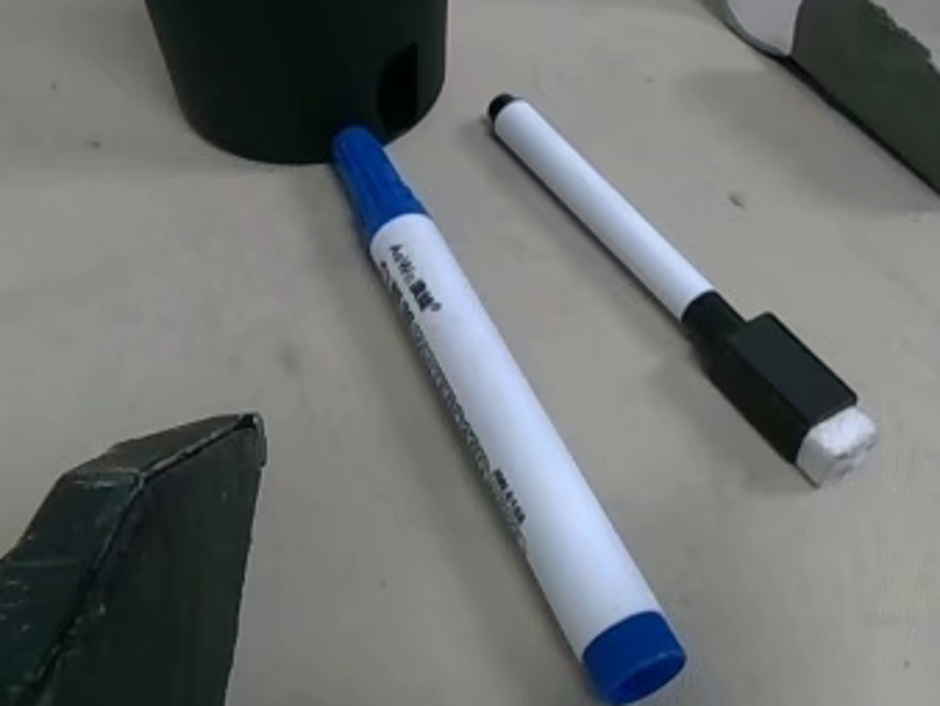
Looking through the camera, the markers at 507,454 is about 15.7cm away.
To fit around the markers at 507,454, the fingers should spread 1.2cm.
